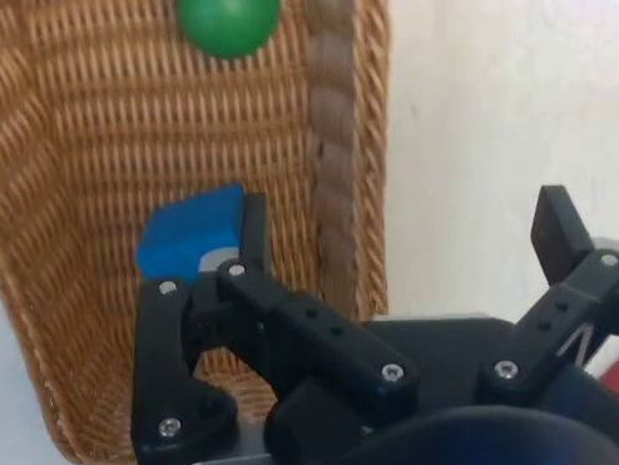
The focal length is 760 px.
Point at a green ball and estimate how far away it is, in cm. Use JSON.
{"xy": [226, 28], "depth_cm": 32.3}
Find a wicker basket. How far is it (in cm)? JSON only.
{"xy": [78, 115], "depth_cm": 36.9}
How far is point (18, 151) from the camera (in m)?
0.356
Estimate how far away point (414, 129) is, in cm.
38.7
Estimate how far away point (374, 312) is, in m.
0.381
